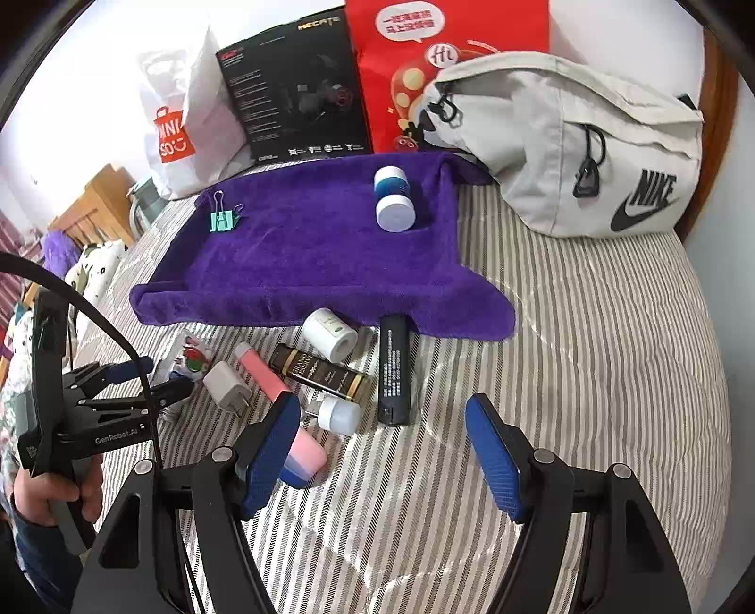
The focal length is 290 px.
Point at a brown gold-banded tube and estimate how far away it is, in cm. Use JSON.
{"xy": [321, 376], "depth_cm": 20.0}
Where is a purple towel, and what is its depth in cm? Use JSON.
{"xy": [321, 265], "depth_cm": 26.3}
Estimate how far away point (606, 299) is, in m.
0.209
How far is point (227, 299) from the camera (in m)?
0.218
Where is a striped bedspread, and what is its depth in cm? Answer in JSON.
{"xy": [590, 359], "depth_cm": 18.4}
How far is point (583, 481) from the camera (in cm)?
6.2
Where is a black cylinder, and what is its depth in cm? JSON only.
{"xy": [394, 369], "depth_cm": 19.1}
